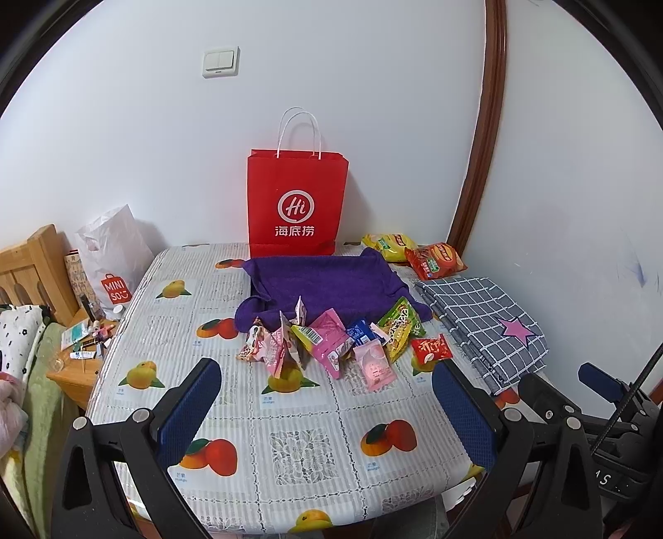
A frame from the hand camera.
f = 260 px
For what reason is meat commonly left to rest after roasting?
Resting allows the meat to retain more of its juices when it is carved.
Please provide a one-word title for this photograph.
Snacks
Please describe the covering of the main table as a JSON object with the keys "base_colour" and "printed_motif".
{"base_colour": "white", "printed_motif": "fruit"}
Need depth of the yellow chip bag seen at column 388, row 245 from the camera. Report lengths in inches.
27.6 inches or so.
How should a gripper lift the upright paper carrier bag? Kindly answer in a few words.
Gently, by its white handles.
